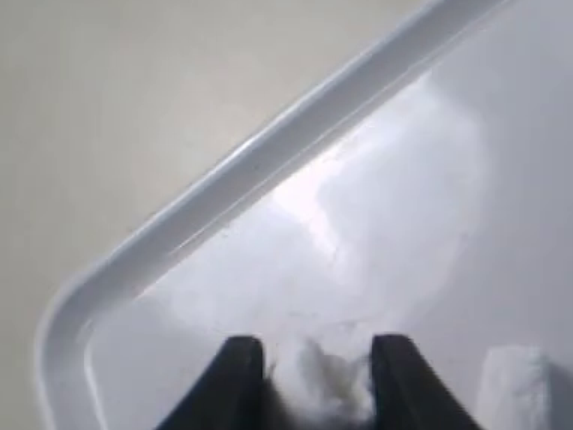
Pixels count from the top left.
**What's the range from the camera to the spot at pixel (449, 18)?
(A) 38.1 centimetres
(B) 25.2 centimetres**
(B) 25.2 centimetres

**What's the range from the camera to the spot at pixel (548, 206)?
(A) 21.7 centimetres
(B) 11.3 centimetres**
(A) 21.7 centimetres

**What's the range from the camera to the spot at pixel (378, 209)?
(A) 24.6 centimetres
(B) 3.5 centimetres
(C) 6.7 centimetres
(D) 12.9 centimetres**
(A) 24.6 centimetres

**What's the range from the camera to the spot at pixel (143, 327)?
(A) 28.4 centimetres
(B) 46.0 centimetres
(C) 17.5 centimetres**
(A) 28.4 centimetres

